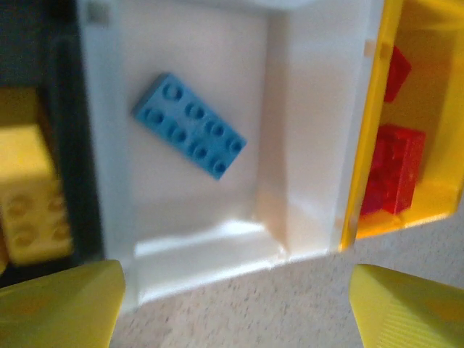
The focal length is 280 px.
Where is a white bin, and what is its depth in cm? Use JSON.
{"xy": [284, 74], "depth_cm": 17.4}
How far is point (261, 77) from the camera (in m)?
0.192
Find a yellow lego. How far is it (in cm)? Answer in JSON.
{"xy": [32, 206], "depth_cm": 13.7}
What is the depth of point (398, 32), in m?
0.220
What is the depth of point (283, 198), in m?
0.186
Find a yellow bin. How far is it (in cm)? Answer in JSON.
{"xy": [425, 28], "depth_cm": 19.9}
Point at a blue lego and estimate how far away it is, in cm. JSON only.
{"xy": [170, 110], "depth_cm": 15.3}
